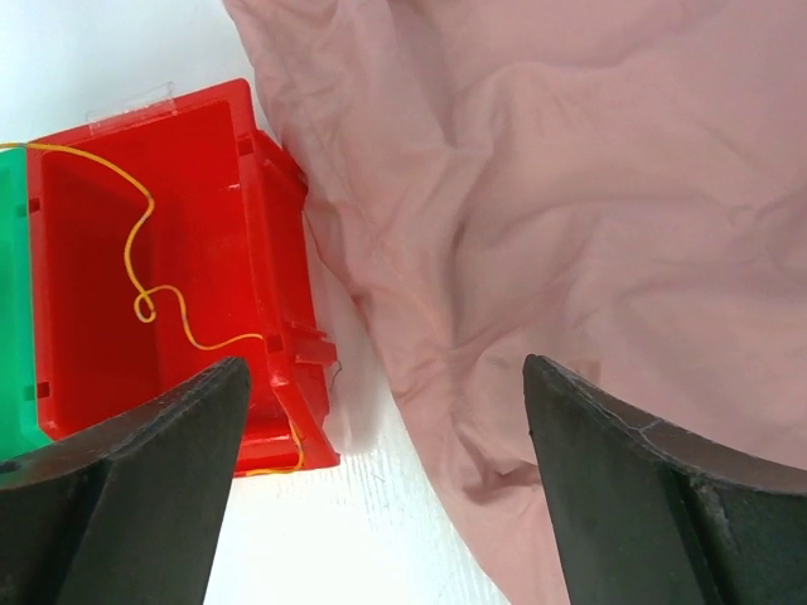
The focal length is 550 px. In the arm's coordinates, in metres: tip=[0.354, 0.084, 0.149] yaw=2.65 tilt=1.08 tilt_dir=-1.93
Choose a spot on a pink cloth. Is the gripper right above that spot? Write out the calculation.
Pink cloth: at (619, 173)
Where the gripper would land: (440, 381)
Error right in the image ~ 0.086 m
Error up in the image ~ 0.097 m
Image right, in the arm's axes = (cos(yaw), sin(yaw)) = (cos(2.65), sin(2.65)) = (-0.882, 0.472)
Image up, in the arm's axes = (-sin(yaw), cos(yaw)) = (-0.472, -0.882)
Move = error right * image right + error up * image up = 0.086 * (-0.882, 0.472) + 0.097 * (-0.472, -0.882) = (-0.122, -0.045) m
Goal = tip + move = (0.354, 0.084) + (-0.122, -0.045) = (0.232, 0.039) m
Length of the move = sqrt((-0.122)**2 + (-0.045)**2) = 0.130 m
Lined up (within 0.02 m)? 0.130 >= 0.02, so no
